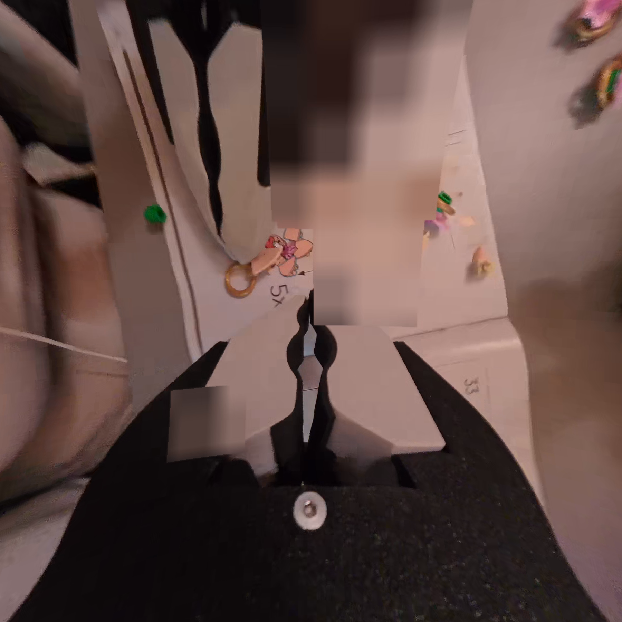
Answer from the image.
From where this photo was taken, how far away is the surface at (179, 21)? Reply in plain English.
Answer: The range from the camera to the surface at (179, 21) is 101 mm.
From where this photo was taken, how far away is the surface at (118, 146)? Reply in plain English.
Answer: The range from the camera to the surface at (118, 146) is 162 mm.
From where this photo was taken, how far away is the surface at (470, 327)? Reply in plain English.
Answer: The range from the camera to the surface at (470, 327) is 152 mm.
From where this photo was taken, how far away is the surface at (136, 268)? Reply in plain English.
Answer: The range from the camera to the surface at (136, 268) is 165 mm.
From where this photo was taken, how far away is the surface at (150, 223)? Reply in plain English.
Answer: The range from the camera to the surface at (150, 223) is 163 mm.
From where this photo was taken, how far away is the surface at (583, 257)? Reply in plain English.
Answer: The range from the camera to the surface at (583, 257) is 147 mm.
